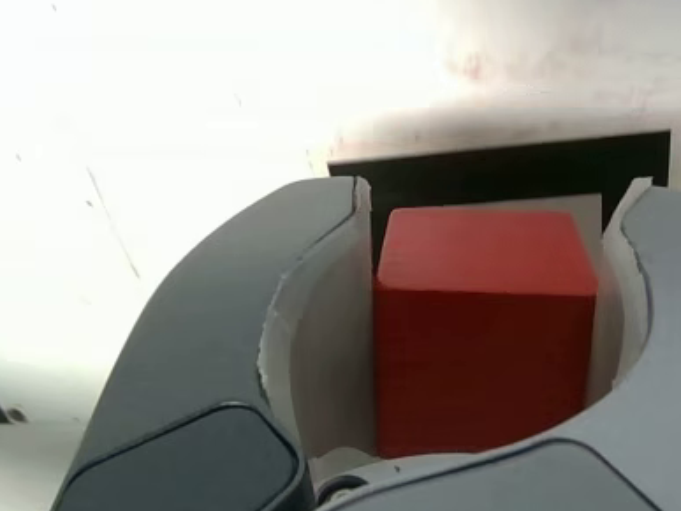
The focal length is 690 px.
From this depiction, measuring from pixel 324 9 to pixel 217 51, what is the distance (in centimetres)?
3.4

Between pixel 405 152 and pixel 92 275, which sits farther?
pixel 92 275

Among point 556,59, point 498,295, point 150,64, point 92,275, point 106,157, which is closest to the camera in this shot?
point 498,295

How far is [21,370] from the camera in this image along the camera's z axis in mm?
285

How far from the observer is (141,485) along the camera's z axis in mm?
69

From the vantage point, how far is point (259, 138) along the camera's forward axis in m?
0.21

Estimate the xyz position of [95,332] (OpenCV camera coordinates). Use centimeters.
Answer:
(-9.3, 2.9, 26.5)

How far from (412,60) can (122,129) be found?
92 millimetres

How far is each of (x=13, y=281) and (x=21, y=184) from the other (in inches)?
1.76

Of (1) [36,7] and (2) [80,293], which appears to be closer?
(1) [36,7]

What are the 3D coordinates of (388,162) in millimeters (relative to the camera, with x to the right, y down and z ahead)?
(14, -27, 203)

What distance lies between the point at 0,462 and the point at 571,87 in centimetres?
29.8

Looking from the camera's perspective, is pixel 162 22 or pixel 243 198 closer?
pixel 162 22

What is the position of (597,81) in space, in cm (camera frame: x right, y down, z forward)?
(6.8, -4.6, 17.8)

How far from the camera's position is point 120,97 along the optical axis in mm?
207

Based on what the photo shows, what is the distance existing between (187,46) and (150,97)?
2.1cm

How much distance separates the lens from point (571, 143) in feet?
0.62

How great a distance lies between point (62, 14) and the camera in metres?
0.20

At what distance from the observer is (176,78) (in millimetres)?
200

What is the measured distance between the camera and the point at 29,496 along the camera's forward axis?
1.106ft

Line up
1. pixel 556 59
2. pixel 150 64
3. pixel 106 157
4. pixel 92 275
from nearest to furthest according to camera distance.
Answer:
1. pixel 556 59
2. pixel 150 64
3. pixel 106 157
4. pixel 92 275

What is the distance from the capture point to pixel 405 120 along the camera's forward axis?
0.638 ft

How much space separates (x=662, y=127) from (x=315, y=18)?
0.322 feet
